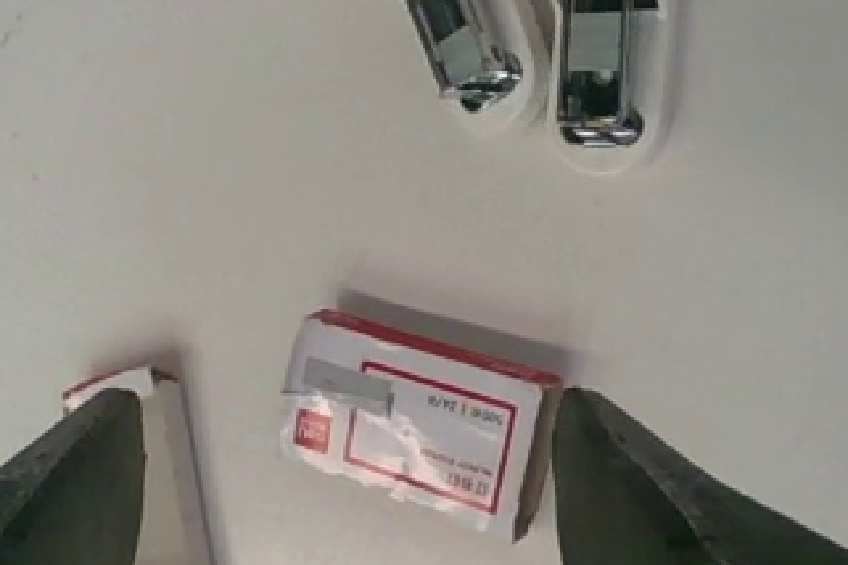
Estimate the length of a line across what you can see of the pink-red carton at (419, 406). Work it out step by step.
Physical span ≈ 3.9 cm
Edge pixels: (394, 496), (438, 344)
Apparent span = sqrt((438 - 394)^2 + (496 - 344)^2) = 158 px
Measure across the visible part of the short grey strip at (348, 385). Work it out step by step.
Physical span ≈ 2.3 cm
Edge pixels: (305, 371), (391, 400)
Apparent span = sqrt((391 - 305)^2 + (400 - 371)^2) = 91 px
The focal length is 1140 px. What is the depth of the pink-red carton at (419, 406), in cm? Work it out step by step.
Depth = focal length * physical span / apparent span = 1140 * 3.9 / 158 = 28.1 cm
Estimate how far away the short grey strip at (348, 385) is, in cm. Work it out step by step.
Depth = focal length * physical span / apparent span = 1140 * 2.3 / 91 = 28.8 cm
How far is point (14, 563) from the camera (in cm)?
9.0
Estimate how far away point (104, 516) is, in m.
0.121
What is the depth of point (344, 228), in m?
0.303
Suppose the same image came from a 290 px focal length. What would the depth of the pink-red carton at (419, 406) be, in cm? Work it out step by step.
Depth = focal length * physical span / apparent span = 290 * 3.9 / 158 = 7.2 cm
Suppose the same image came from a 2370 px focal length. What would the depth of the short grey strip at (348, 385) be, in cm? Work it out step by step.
Depth = focal length * physical span / apparent span = 2370 * 2.3 / 91 = 59.9 cm
